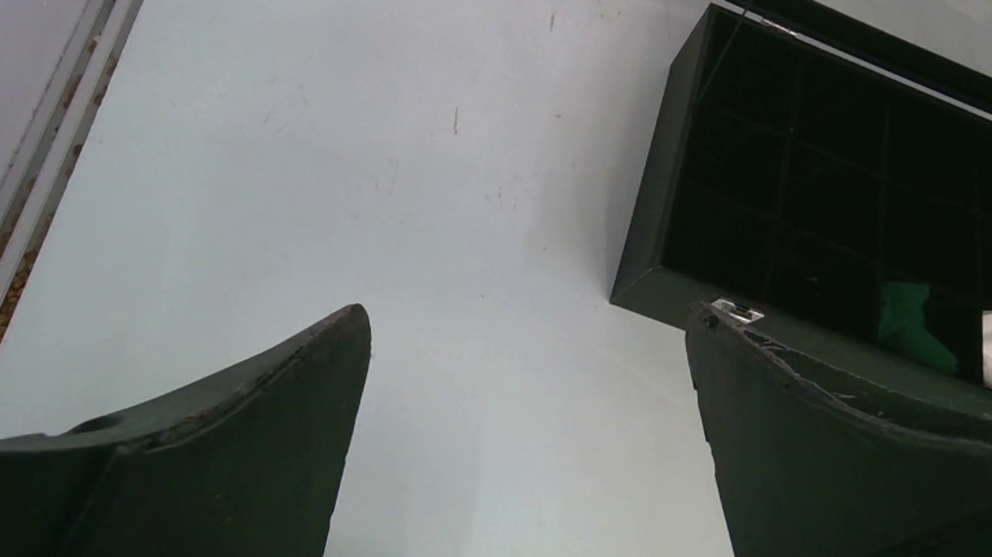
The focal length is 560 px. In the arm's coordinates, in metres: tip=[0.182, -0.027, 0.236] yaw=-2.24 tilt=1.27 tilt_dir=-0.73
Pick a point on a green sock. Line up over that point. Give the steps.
Green sock: pixel (907, 338)
Spot straight below the gripper: (459, 410)
Offset right in the image ≈ 0.307 m
Offset up in the image ≈ 0.047 m
Image right, in the arm's axes = (cos(yaw), sin(yaw)) = (cos(-2.24), sin(-2.24)) = (-0.620, -0.784)
Image up, in the arm's axes = (-sin(yaw), cos(yaw)) = (0.784, -0.620)
Move = offset right · image right + offset up · image up = 0.307 · (-0.620, -0.784) + 0.047 · (0.784, -0.620) = (-0.153, -0.270) m
Goal = tip + move = (0.182, -0.027) + (-0.153, -0.270) = (0.029, -0.297) m
Length of the move = √((-0.153)² + (-0.270)²) = 0.310 m
Already lined up (within 0.02 m)? 0.310 ≥ 0.02, so no
